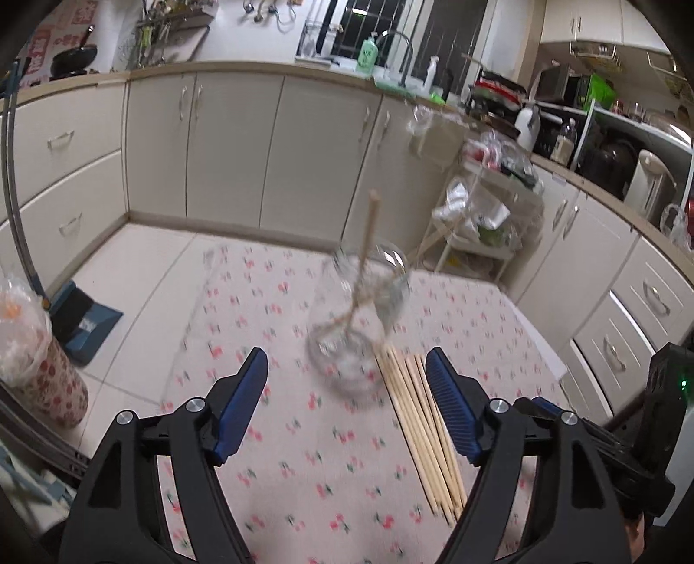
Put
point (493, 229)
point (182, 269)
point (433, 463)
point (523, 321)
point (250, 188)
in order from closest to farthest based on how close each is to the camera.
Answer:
point (433, 463) < point (523, 321) < point (493, 229) < point (182, 269) < point (250, 188)

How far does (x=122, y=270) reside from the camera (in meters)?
0.800

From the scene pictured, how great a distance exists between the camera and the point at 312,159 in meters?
0.963

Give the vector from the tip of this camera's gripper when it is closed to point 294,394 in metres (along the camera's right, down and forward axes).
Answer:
(-0.046, 0.068, 0.097)

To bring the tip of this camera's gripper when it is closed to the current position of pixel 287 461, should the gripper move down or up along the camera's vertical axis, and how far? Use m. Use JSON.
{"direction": "down", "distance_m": 0.107}

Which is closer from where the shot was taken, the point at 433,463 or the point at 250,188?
the point at 433,463

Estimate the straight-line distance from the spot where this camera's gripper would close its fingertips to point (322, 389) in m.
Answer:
0.130

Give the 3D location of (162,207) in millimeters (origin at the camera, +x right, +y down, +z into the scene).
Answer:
(-877, -361, 1028)

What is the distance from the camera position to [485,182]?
0.828 m

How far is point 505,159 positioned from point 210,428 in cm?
108.1

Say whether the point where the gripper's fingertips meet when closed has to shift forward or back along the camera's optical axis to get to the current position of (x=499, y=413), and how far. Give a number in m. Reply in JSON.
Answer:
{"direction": "back", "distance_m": 0.063}

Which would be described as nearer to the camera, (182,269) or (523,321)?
(523,321)

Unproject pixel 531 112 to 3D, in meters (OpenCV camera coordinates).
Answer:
(0.917, -0.838, 0.868)

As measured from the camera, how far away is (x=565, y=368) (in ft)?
1.954

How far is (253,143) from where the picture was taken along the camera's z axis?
90.4cm

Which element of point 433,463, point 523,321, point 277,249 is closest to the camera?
point 433,463

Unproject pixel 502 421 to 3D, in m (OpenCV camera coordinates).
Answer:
(0.048, 0.043, 0.063)

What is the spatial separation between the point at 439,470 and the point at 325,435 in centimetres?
11.2

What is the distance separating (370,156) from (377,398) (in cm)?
93.3

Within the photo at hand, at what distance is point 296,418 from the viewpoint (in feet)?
0.684

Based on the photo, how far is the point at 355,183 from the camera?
40.58 inches

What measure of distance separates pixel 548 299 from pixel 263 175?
1.240 metres

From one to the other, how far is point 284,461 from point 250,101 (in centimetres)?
107.7

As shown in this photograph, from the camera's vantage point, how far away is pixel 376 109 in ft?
2.761

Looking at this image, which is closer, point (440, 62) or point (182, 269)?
point (182, 269)

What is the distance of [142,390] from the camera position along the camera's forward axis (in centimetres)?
51.4

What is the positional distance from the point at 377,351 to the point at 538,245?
100.5 cm
